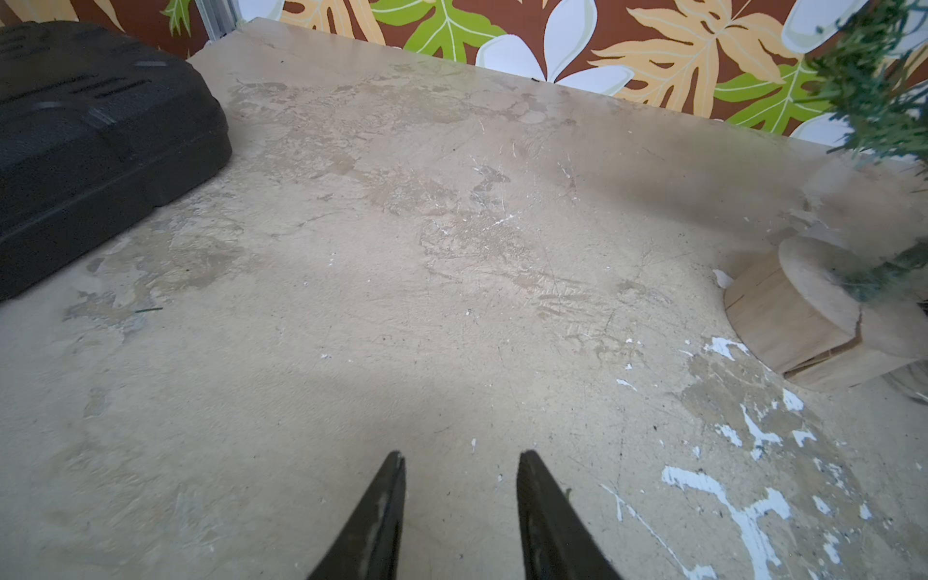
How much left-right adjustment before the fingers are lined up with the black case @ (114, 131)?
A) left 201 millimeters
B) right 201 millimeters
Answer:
A
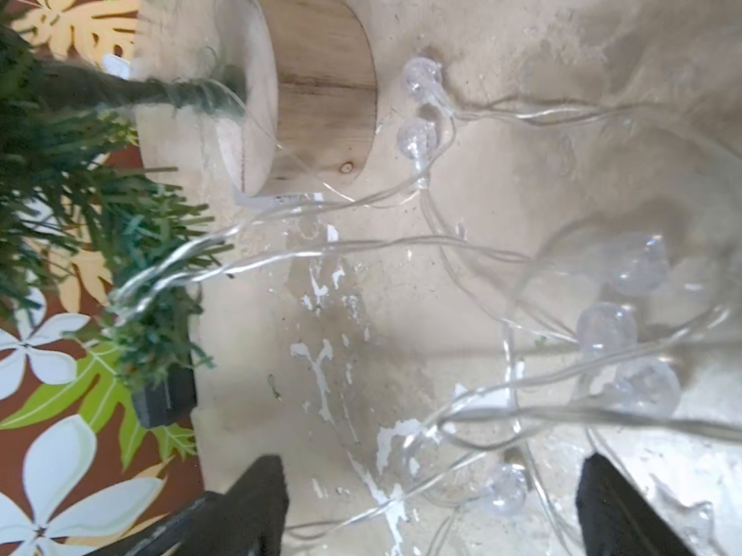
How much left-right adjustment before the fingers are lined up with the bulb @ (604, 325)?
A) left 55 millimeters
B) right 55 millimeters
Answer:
B
